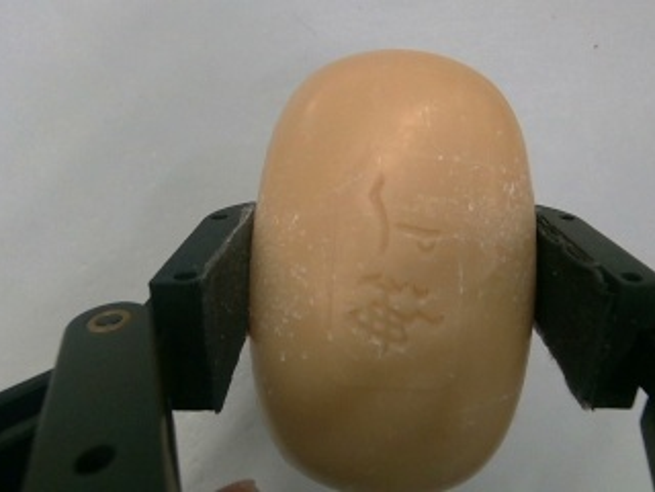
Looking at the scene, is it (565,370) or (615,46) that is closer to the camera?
(565,370)

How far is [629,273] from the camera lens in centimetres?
7.1

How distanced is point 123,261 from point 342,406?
9.9 centimetres

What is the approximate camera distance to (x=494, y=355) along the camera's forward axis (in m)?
0.08

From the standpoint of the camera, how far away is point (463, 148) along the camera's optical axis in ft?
0.28

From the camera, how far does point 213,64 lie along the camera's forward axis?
0.527ft

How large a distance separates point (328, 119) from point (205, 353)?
1.99 inches

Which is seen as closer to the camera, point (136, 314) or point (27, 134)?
point (136, 314)

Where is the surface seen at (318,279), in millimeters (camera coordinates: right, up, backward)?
(-2, -6, -84)

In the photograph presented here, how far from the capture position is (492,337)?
0.08m

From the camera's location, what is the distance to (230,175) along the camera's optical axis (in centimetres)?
15.4

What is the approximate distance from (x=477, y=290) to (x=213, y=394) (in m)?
0.05

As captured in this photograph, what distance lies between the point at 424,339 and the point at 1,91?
167 millimetres

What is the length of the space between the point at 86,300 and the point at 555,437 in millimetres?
159

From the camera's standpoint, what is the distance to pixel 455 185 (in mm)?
83

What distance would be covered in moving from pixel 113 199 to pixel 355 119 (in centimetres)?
10.1

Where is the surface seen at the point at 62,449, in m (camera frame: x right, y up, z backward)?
(-0.030, -0.023, -0.052)

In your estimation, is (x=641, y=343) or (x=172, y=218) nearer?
(x=641, y=343)

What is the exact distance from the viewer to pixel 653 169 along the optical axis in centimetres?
15.4

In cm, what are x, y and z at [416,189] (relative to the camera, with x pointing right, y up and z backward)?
(1.7, 1.1, -8.2)

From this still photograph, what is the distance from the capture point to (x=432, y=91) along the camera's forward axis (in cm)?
8.9
